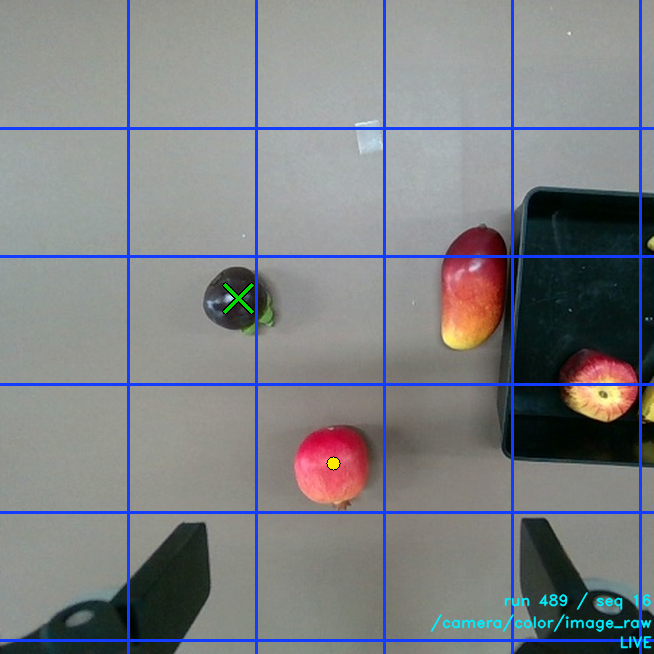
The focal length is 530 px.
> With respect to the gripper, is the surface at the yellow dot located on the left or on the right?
Left
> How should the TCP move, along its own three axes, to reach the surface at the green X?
Left 0.146 m / up 0.064 m / forward 0.351 m
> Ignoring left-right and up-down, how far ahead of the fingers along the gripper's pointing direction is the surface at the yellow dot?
Roughly 0.352 m
